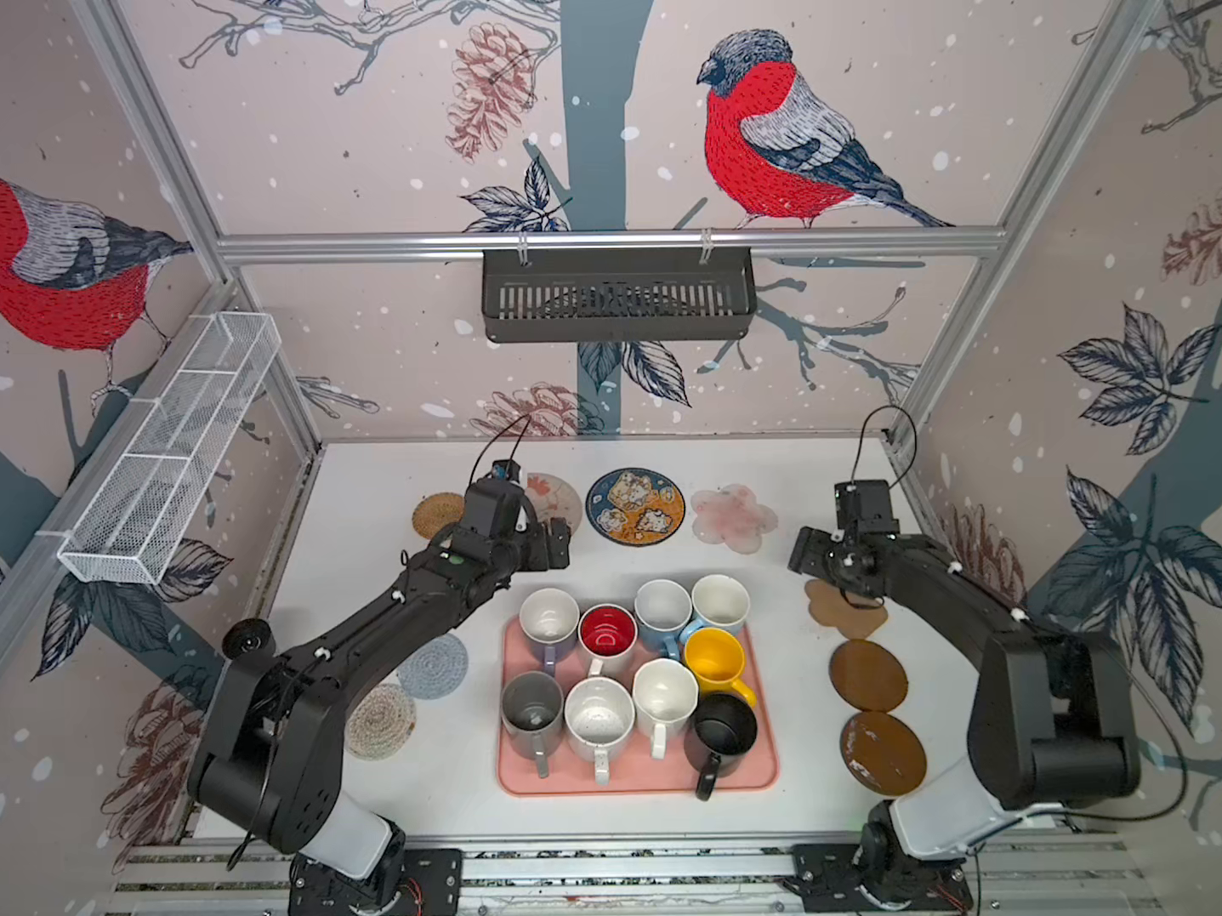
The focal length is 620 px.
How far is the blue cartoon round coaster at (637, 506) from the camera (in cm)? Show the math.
Opposite edges: (587, 506), (687, 506)
True span ≈ 18.3 cm
Span in pixels = 687 − 587 = 100 px
Depth = focal length × true span ÷ span in pixels = 620 × 18.3 ÷ 100 = 113.5 cm
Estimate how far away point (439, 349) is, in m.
1.129
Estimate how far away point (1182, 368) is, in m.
0.667
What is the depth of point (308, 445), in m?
1.249
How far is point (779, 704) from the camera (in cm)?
89.5
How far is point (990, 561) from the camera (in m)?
1.002
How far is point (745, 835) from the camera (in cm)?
81.0
